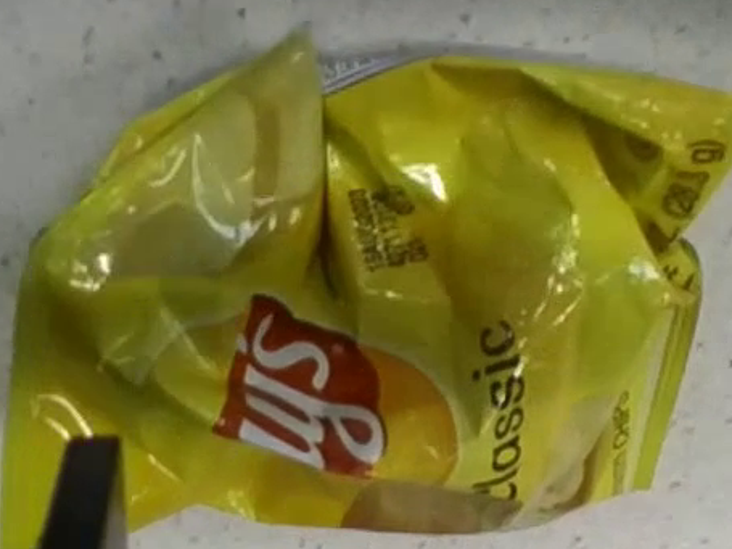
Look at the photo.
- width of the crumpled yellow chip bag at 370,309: 0.095 m
